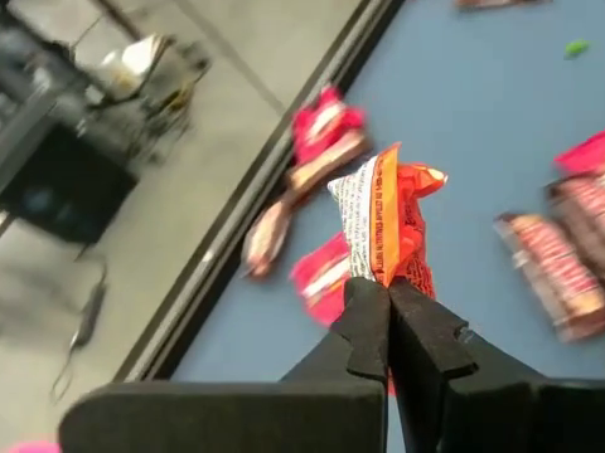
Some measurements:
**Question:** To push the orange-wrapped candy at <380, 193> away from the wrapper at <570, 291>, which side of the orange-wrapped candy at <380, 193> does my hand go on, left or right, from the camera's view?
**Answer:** right

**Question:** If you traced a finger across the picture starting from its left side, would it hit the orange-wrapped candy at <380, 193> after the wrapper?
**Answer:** no

